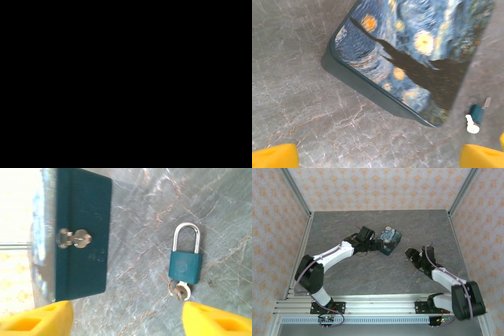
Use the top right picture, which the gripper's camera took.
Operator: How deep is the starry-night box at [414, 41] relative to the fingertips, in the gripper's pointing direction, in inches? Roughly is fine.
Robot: 4 inches.
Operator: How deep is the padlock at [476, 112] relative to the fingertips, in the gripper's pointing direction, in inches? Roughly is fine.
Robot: 7 inches.
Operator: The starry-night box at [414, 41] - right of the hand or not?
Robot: Yes.
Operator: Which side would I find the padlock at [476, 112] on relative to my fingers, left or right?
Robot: Right.
